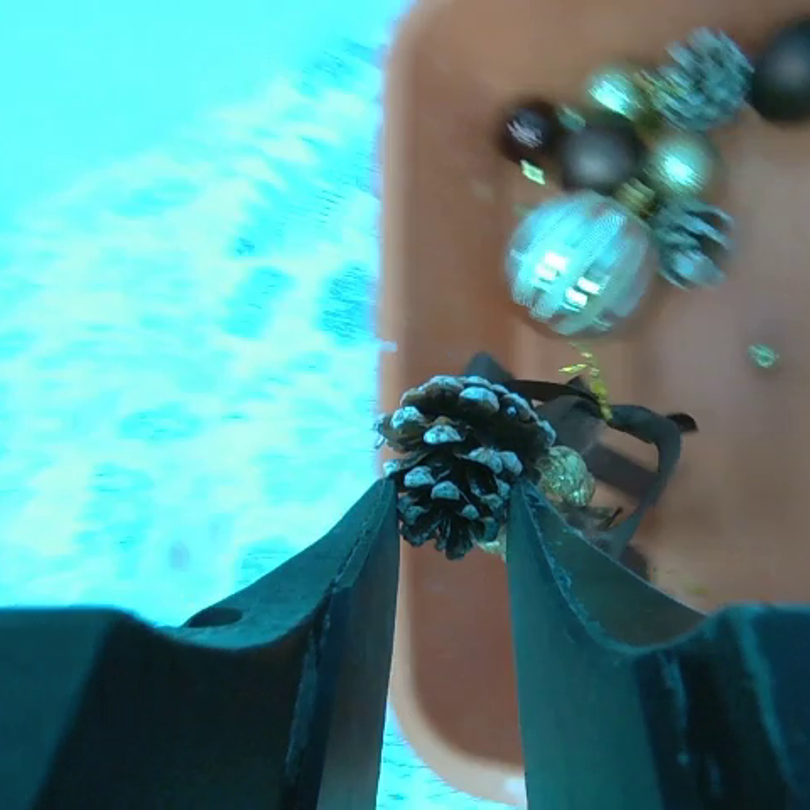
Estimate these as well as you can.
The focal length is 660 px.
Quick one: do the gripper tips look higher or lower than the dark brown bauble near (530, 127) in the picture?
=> lower
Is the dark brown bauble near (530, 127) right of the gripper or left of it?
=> right
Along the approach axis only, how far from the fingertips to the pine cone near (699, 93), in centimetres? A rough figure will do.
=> about 24 cm
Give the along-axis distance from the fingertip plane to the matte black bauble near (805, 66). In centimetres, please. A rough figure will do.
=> about 23 cm
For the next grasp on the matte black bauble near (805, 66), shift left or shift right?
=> right
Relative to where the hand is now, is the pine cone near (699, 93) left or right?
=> right
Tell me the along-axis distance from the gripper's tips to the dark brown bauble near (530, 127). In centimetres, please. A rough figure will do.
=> about 28 cm
